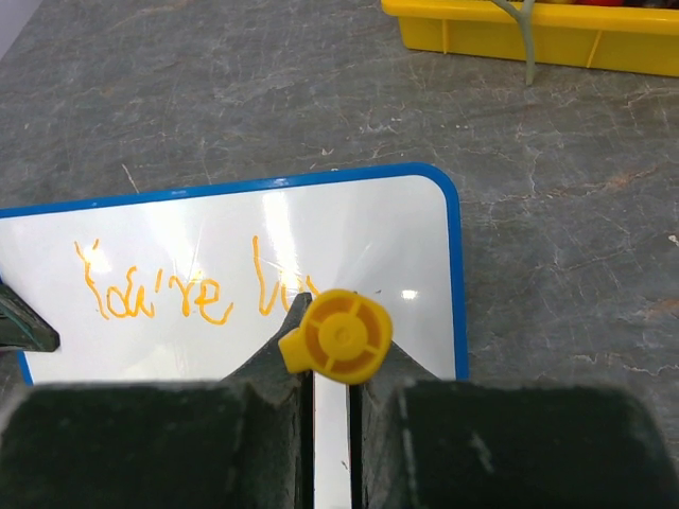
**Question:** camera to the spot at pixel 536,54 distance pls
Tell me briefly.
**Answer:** 36.5 cm or so.

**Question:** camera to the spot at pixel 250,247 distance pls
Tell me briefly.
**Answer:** 22.5 cm or so.

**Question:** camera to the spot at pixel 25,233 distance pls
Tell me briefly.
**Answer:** 26.2 cm or so.

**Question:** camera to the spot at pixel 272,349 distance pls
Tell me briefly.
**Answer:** 9.7 cm or so.

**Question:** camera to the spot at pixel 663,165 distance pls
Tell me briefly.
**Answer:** 31.3 cm or so.

